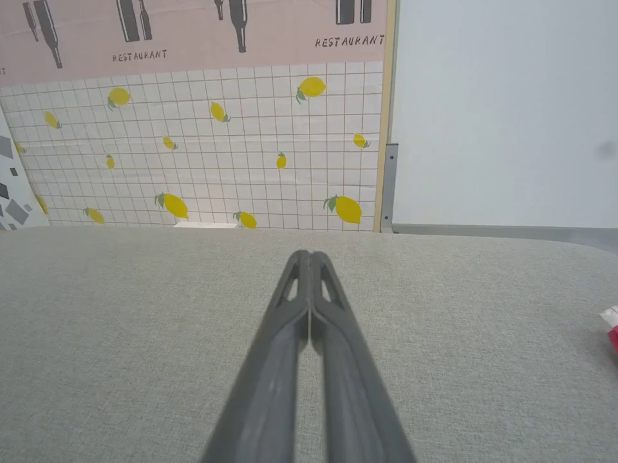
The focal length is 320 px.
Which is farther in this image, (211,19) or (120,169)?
(120,169)

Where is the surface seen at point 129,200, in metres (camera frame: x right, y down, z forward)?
(-0.651, -0.111, 1.122)

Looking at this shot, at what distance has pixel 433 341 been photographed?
27.7 cm

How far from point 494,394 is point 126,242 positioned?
19.69 inches

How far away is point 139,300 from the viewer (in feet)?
1.118

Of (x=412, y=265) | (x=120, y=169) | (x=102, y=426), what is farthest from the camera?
(x=120, y=169)

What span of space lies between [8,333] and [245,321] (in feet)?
0.806

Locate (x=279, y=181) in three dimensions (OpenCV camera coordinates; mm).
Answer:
(-92, -157, 999)

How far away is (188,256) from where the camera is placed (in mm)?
428

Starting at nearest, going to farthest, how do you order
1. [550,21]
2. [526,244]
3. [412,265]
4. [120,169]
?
[412,265], [526,244], [550,21], [120,169]

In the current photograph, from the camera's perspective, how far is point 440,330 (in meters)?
0.290

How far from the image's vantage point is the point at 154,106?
953 mm

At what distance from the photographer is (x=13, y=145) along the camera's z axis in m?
1.081

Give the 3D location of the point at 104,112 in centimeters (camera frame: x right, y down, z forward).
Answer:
(-65.7, -38.3, 98.3)

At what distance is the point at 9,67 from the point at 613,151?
1.926 m

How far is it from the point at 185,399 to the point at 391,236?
34.6 cm

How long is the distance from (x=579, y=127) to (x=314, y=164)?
0.787 metres

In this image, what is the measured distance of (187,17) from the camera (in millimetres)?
834

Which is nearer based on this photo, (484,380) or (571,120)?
(484,380)

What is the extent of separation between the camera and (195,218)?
1.106 metres

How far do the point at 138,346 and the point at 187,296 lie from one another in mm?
74

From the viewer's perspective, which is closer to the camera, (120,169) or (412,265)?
(412,265)

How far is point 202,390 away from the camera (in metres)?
0.241
